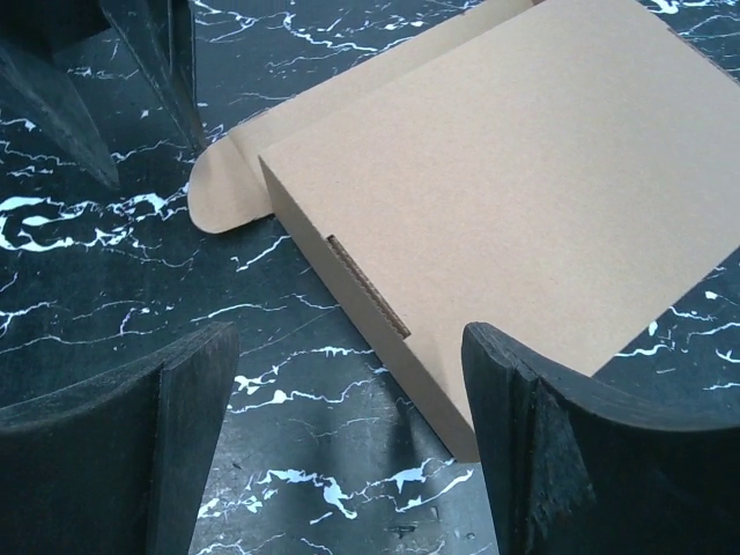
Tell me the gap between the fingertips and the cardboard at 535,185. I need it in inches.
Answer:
Measured at the fingertips, my distance to the cardboard at 535,185 is 5.4 in.
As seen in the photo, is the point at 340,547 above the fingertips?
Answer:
No.
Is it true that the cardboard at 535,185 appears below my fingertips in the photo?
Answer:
No.
